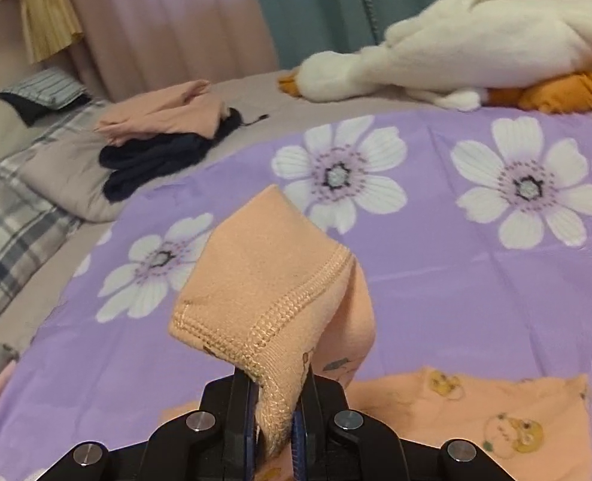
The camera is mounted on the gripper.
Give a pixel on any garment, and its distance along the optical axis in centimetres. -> (x=273, y=300), 10.2 cm
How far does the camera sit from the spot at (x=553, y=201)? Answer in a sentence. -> Seen from the camera, the spot at (x=553, y=201) lies at a depth of 41.5 cm.
